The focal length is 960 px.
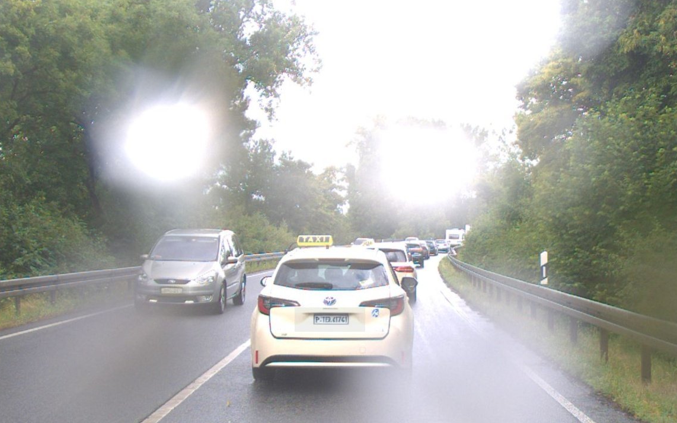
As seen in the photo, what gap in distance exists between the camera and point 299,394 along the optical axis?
9.67 metres

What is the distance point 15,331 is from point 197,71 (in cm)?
2004

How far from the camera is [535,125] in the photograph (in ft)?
93.8

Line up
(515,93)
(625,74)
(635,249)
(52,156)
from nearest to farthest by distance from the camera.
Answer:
(635,249)
(625,74)
(515,93)
(52,156)

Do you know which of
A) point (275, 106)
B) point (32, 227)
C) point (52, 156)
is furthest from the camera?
point (275, 106)

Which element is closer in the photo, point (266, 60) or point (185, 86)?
point (185, 86)

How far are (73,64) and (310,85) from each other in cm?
4126

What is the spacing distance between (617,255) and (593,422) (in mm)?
7277

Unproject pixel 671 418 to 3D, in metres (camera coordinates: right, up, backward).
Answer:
(2.75, -1.62, -7.73)

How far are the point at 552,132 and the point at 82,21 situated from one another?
550 inches

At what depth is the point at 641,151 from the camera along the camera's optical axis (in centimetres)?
1786

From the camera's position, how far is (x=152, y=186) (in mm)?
34562

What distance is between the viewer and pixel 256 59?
242ft

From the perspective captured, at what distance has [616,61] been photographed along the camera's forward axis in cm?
2059

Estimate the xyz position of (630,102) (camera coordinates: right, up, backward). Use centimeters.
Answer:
(596, 213, -1935)

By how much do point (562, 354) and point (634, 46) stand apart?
7562 mm

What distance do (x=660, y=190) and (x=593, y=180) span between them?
53.0 inches

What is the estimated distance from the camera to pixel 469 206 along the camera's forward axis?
252 ft

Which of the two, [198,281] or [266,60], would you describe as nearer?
[198,281]

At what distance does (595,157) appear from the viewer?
58.6ft

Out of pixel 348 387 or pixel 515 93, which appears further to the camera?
pixel 515 93

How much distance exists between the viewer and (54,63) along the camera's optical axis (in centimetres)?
2616

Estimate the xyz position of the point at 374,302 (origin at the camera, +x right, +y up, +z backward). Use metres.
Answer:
(0.36, -0.86, -9.48)
